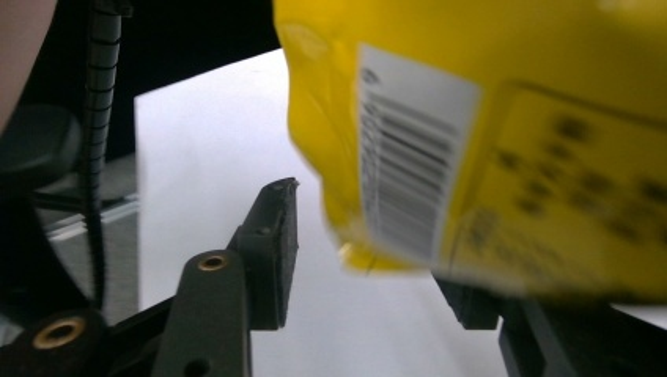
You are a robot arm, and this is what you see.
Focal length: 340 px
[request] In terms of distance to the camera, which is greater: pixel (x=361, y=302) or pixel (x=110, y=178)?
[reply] pixel (x=110, y=178)
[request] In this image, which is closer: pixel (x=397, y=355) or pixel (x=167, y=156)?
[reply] pixel (x=397, y=355)
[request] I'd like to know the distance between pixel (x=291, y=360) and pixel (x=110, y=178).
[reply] around 134.0 cm
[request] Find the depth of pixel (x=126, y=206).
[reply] around 121.1 cm
